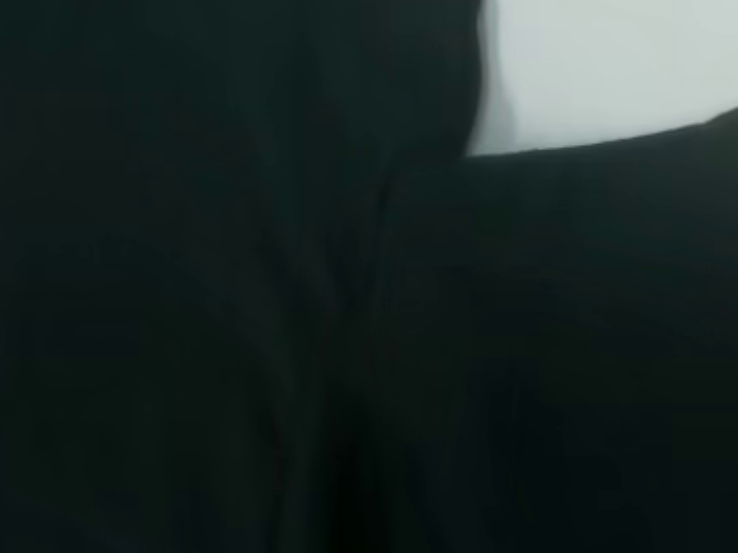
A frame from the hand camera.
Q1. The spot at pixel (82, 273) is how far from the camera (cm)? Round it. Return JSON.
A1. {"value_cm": 34}

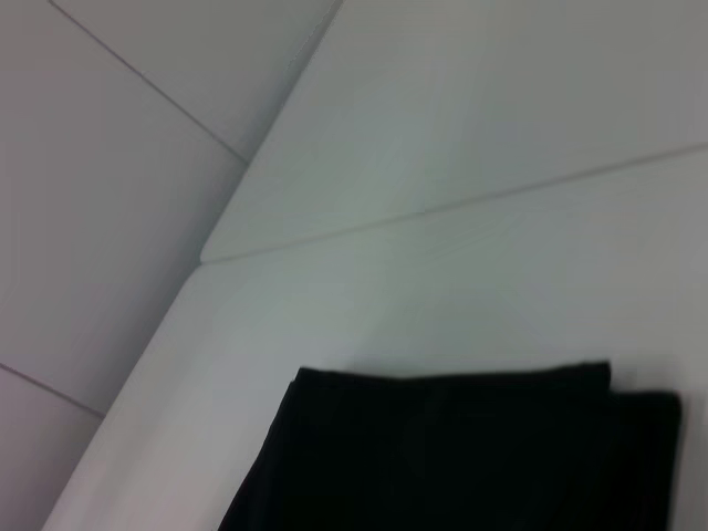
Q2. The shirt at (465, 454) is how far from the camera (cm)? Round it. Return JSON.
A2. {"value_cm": 36}

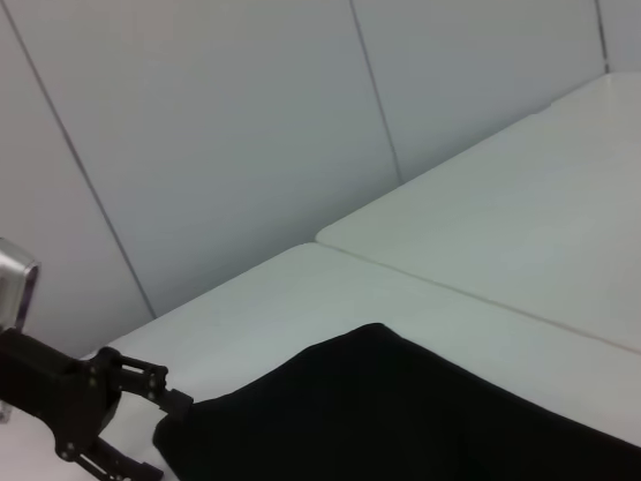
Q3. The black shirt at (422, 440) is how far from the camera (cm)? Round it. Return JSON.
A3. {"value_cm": 47}

